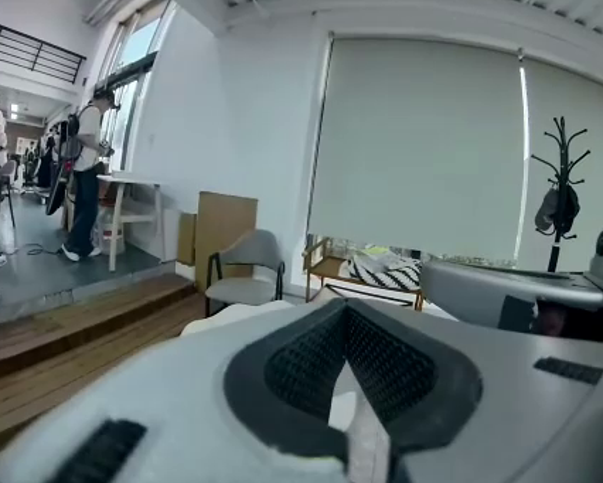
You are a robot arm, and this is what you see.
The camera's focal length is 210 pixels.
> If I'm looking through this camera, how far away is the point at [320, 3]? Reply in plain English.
I'd say 3.5 ft.
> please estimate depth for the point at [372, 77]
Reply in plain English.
Roughly 4.3 ft.
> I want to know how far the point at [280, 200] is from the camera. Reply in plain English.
Close to 5.2 ft.
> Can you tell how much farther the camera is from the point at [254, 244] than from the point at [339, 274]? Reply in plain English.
It's 1.4 ft farther away.
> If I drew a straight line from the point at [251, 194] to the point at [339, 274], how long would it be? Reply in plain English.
roughly 3.1 ft
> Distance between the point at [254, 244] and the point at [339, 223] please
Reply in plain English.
I'd say 2.2 ft.
